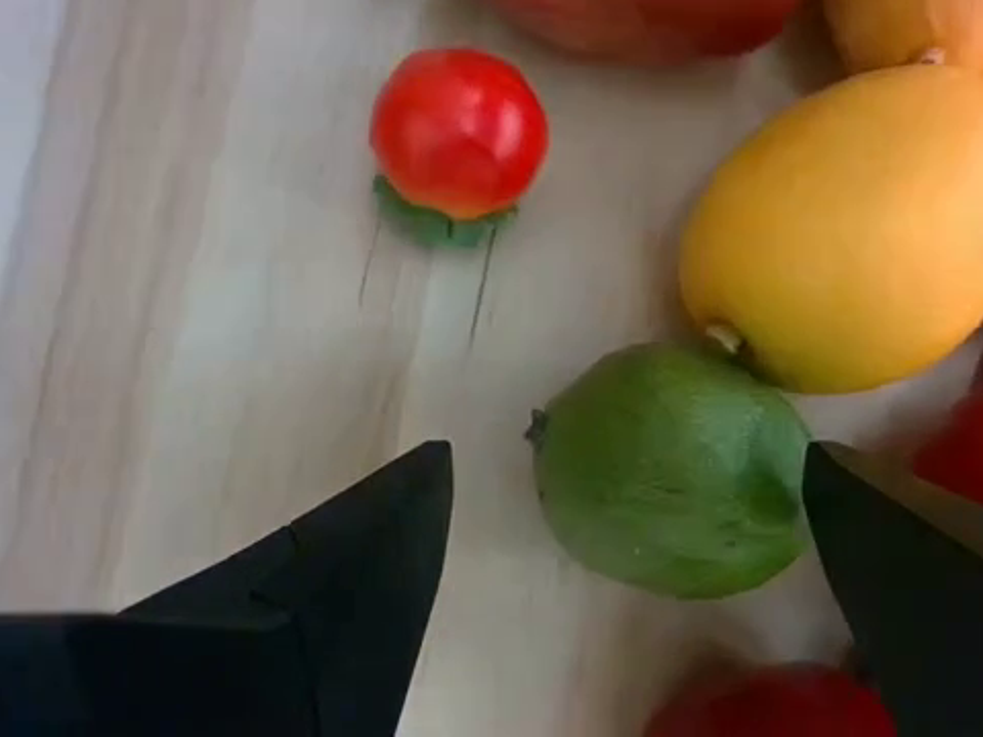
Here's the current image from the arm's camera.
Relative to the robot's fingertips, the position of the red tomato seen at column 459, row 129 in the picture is higher.
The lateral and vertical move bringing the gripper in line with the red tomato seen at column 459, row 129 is 3.2cm left and 5.3cm up.
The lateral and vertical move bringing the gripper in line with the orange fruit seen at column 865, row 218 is 3.5cm right and 4.0cm up.
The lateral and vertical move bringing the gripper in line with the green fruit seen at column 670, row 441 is 0.3cm right and 0.7cm up.
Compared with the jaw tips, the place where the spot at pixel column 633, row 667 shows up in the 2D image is lower.
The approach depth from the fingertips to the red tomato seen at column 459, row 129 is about 2.5cm.
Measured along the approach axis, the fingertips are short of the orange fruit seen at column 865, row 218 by 1.3cm.
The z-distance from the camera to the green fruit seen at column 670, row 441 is 10.6cm.
